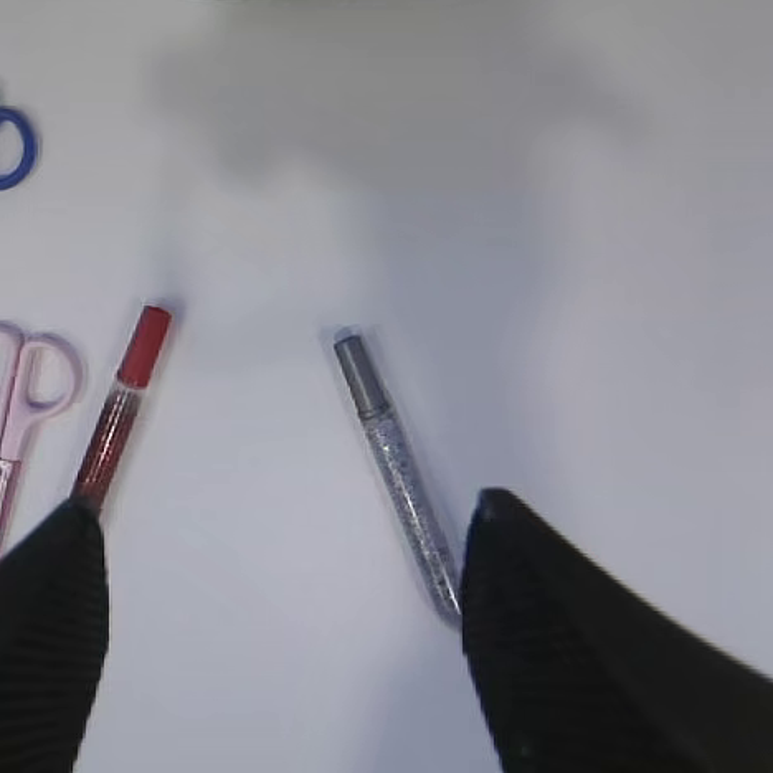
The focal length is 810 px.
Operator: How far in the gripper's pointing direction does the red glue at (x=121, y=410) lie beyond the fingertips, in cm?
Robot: 19.5 cm
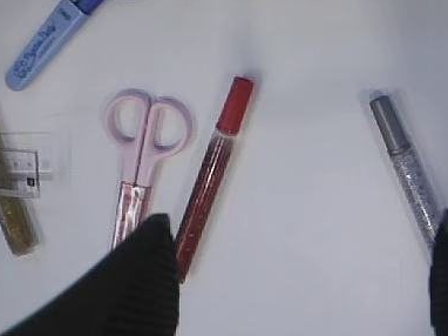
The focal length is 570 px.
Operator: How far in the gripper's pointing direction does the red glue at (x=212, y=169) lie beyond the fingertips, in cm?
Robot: 19.4 cm
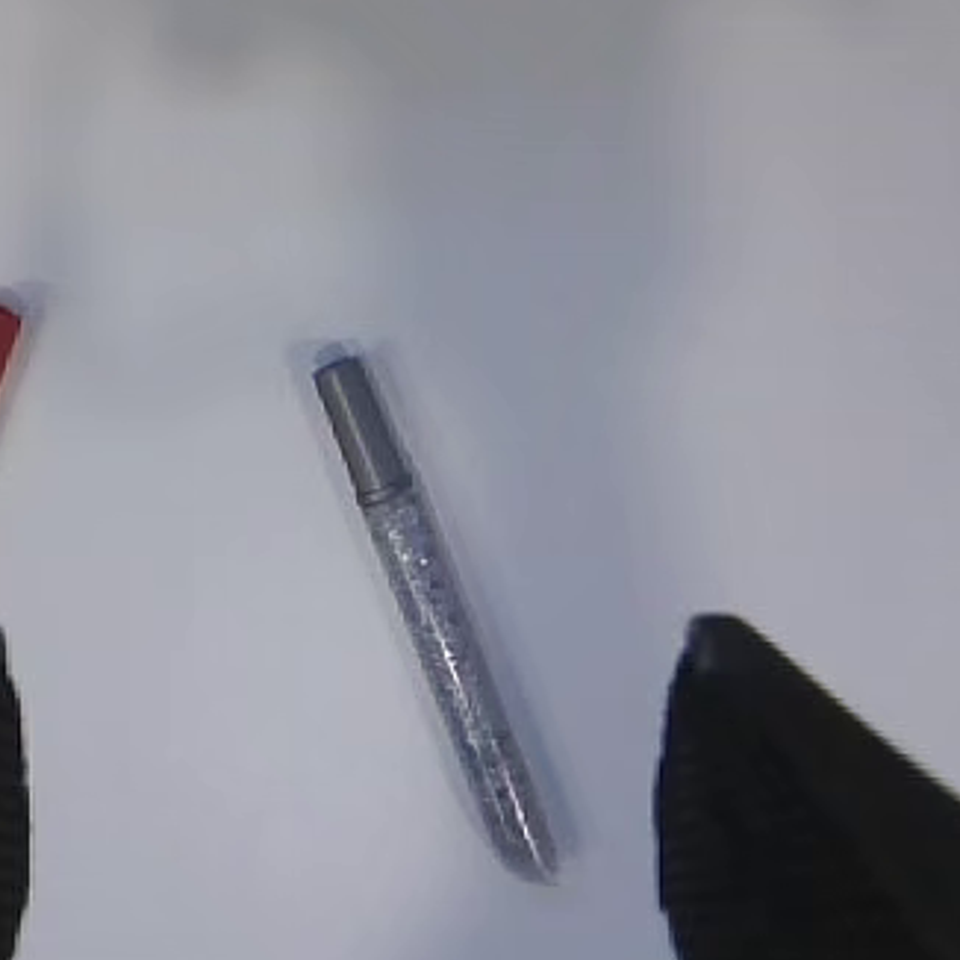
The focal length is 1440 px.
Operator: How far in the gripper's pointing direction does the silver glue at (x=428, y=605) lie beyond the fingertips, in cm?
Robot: 17.5 cm
